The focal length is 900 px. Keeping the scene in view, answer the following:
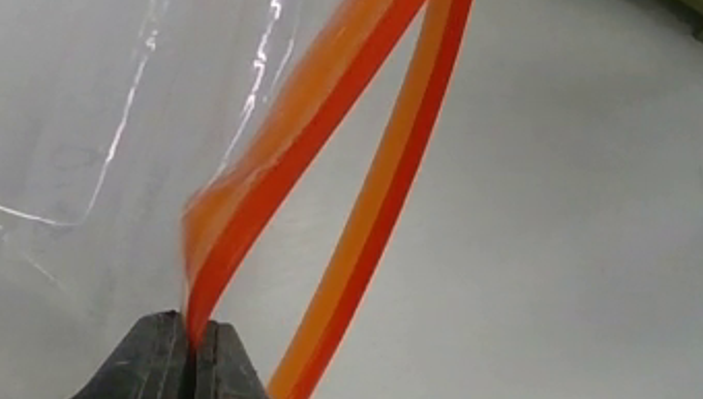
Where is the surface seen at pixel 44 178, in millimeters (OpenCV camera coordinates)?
(-100, -7, 282)

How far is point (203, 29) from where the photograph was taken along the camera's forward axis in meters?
0.335

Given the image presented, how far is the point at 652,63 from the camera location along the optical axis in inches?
19.10

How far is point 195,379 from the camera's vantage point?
118 mm

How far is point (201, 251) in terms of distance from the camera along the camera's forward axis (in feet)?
0.447

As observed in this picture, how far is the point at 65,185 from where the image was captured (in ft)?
0.936

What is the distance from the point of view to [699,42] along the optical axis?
514 millimetres

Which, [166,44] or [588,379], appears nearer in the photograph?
[166,44]

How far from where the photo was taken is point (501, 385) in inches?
14.31

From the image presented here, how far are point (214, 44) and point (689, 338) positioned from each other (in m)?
0.260

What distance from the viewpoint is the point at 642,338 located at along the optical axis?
418 millimetres

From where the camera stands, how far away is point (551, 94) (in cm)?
43.4

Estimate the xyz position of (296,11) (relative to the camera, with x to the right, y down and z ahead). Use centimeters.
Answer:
(-2.3, -7.4, 35.7)

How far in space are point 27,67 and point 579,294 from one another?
0.250m

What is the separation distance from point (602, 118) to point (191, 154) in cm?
22.0

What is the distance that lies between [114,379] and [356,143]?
25.4 cm

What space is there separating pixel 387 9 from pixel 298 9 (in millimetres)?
207

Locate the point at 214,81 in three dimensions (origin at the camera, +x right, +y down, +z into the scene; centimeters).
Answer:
(-5.2, -4.4, 33.1)

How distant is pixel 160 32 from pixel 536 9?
20.1cm
